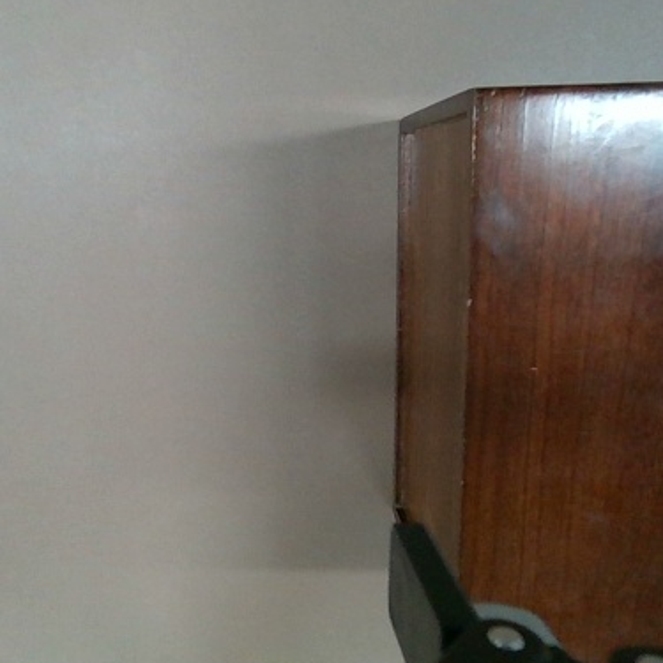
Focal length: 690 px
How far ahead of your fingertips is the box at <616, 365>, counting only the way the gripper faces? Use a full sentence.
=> Along where the gripper points, the separation between its tips and the box at <616, 365> is 213 mm.
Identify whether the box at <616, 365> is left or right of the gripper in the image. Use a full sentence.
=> Horizontally, the box at <616, 365> is offset from the gripper to the right.
